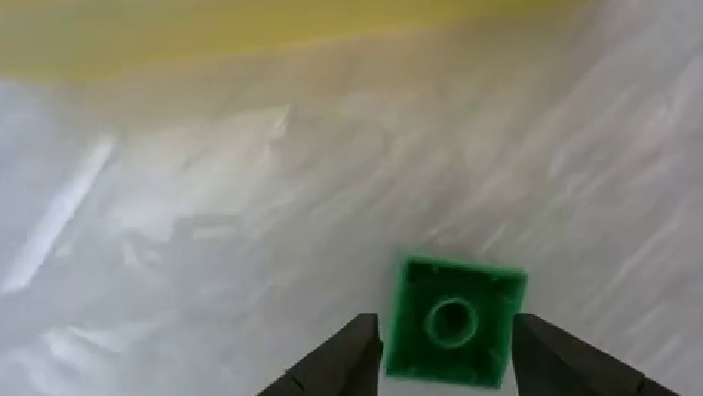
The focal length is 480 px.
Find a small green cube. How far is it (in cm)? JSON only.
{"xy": [460, 298], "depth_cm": 12.7}
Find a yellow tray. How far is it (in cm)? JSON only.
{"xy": [54, 27], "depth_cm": 11.8}
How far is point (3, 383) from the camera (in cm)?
13.5
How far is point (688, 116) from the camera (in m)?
0.15
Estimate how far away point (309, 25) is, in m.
0.13
